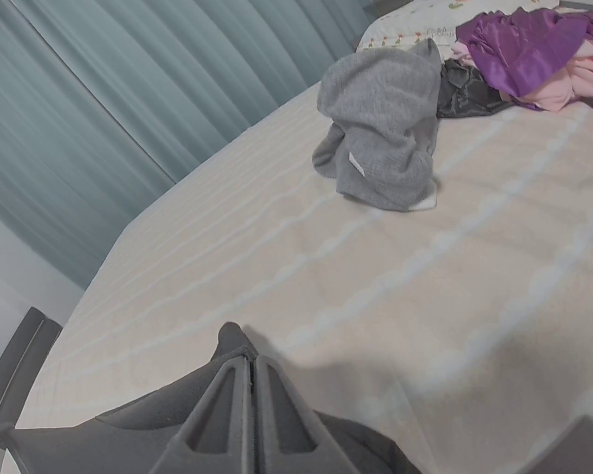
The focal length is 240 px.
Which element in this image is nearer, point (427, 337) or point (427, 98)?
point (427, 337)

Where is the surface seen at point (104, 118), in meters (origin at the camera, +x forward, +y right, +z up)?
(1.038, -1.110, 0.728)

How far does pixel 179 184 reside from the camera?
104.3cm

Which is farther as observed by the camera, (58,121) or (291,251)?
(58,121)

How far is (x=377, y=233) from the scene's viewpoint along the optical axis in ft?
0.752

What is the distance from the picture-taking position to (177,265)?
0.413 meters

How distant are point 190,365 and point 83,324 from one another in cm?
57.4

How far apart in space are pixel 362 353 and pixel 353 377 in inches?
0.69

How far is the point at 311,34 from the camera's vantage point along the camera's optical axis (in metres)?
1.075

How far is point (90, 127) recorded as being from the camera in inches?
40.99

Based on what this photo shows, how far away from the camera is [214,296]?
11.37 inches

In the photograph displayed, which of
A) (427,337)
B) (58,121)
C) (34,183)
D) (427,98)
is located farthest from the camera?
(34,183)

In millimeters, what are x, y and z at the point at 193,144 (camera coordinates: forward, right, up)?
(1263, -588, 550)

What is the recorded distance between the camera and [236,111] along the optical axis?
1.218m

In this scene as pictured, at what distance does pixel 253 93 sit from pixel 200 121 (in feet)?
1.109

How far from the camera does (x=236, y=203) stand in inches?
18.14

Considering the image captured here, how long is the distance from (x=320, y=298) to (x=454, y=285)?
0.107 metres

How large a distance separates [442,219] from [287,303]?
0.524ft

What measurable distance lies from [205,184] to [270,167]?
0.326 metres

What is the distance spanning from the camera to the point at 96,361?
32.0 centimetres

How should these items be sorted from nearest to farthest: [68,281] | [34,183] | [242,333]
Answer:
1. [242,333]
2. [34,183]
3. [68,281]

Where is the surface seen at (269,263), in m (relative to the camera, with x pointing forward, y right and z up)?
(0.280, -0.031, -0.031)

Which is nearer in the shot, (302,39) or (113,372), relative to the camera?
(113,372)
